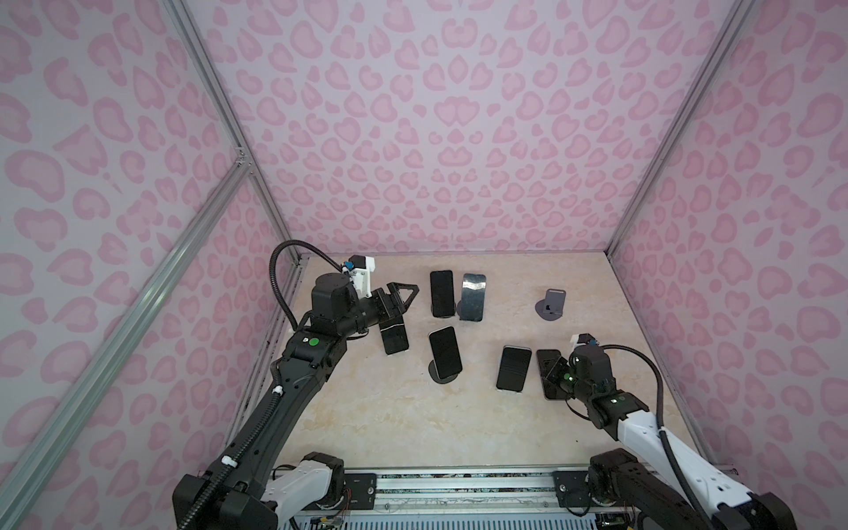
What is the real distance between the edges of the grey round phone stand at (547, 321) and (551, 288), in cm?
10.8
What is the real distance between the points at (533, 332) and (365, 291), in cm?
58.7
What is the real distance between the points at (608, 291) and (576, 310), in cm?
16.3
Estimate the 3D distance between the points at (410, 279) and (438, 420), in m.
0.49
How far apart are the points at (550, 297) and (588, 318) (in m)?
0.17
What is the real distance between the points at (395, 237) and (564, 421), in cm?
79.7
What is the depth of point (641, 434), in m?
0.55
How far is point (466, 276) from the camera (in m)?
1.02
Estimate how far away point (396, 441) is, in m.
0.82
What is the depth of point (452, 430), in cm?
83.7
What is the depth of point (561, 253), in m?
1.24
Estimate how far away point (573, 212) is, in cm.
113.6
